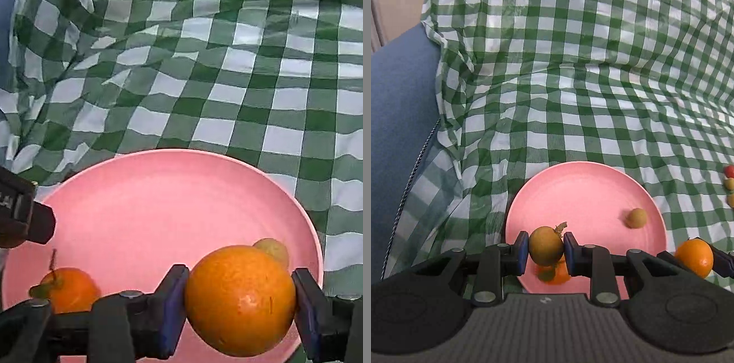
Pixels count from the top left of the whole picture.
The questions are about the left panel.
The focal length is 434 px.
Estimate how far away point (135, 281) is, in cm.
26.6
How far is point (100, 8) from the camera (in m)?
0.51
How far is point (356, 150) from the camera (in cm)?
36.1
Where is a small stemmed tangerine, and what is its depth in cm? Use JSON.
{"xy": [70, 289], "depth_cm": 22.7}
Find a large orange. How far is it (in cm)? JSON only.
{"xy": [241, 300], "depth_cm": 11.8}
